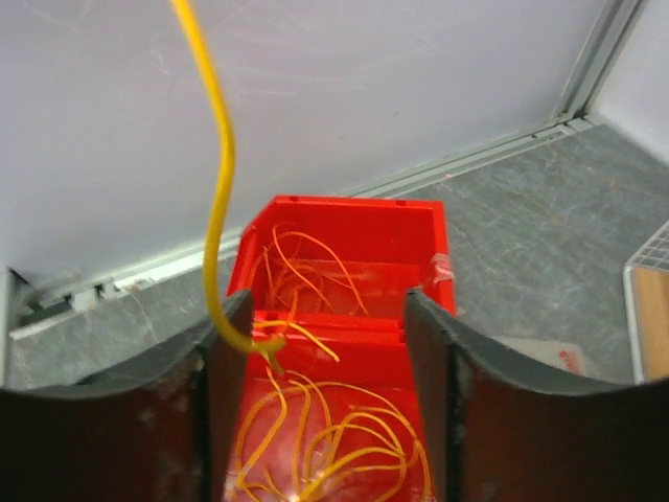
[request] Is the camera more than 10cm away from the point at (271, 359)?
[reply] Yes.
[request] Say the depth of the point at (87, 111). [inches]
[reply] 12.9in.
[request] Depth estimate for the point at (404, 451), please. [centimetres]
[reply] 28.4cm.
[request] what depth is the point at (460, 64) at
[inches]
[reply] 17.7in.
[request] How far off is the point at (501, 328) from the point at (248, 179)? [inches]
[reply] 11.6in.
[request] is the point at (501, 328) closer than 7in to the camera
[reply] No.
